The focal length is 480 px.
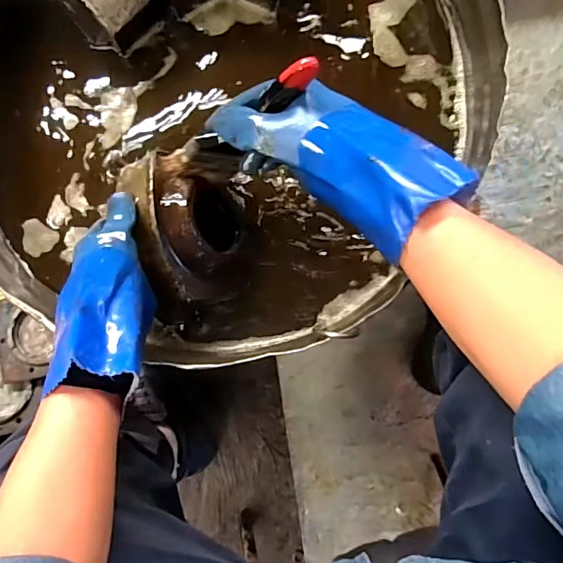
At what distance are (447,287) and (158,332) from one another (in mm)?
309

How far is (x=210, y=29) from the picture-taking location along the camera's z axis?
0.523 metres

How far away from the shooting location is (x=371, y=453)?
0.818m

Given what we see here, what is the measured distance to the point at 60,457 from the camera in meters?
0.332

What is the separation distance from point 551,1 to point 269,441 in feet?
2.744

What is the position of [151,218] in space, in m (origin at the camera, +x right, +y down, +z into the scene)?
(-0.123, -0.060, 0.439)

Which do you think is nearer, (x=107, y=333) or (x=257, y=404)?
(x=107, y=333)

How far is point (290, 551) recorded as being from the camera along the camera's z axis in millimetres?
822

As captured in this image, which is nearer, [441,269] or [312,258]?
[441,269]

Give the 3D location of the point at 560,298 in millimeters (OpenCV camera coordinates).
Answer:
(158, 8, 301)

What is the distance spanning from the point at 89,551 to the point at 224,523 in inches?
21.13

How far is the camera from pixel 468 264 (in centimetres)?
32.0

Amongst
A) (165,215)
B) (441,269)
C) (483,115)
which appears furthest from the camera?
(483,115)

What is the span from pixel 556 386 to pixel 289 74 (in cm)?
26.5

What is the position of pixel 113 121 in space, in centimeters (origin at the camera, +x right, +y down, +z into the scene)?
(-19.0, -18.1, 51.5)

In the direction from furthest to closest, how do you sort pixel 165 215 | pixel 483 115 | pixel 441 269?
pixel 483 115 → pixel 165 215 → pixel 441 269

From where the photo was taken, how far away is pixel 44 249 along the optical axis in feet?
1.670

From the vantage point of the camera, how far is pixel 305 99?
1.262 feet

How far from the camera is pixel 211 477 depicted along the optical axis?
81.9 cm

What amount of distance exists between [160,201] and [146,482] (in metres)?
0.260

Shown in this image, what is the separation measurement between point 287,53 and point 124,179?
230 mm

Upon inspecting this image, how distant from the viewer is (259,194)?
1.716 ft

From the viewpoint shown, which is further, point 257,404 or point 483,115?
point 257,404
